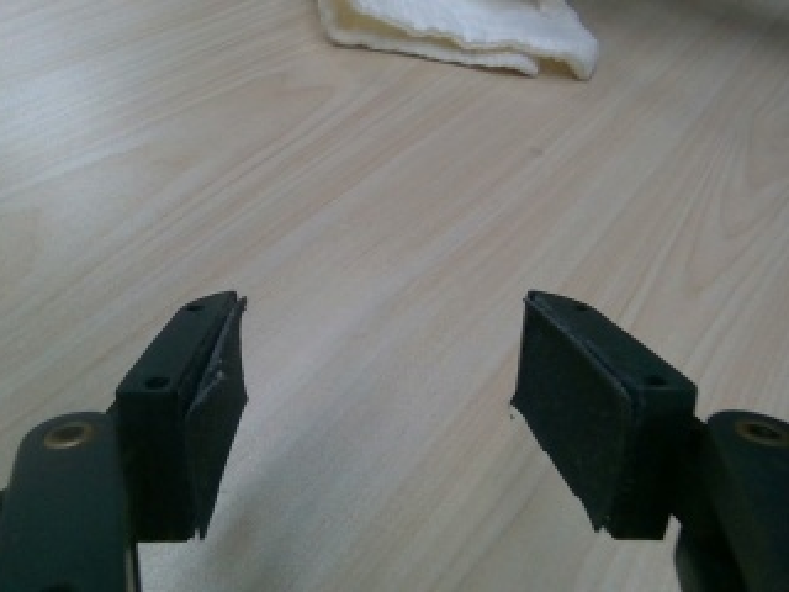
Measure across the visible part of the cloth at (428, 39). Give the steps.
Physical size ≈ 13.6 cm
Edges: (331, 39), (595, 39)
Size in the image = 595 - 331 = 264 px
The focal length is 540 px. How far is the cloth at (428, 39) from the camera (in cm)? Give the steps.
Distance = focal length × physical size / size in the image = 540 × 13.6 / 264 = 27.8 cm
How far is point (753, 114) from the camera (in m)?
0.270
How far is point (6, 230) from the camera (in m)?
0.176
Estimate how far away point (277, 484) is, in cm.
14.1
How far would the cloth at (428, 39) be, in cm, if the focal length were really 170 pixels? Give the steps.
Distance = focal length × physical size / size in the image = 170 × 13.6 / 264 = 8.8 cm
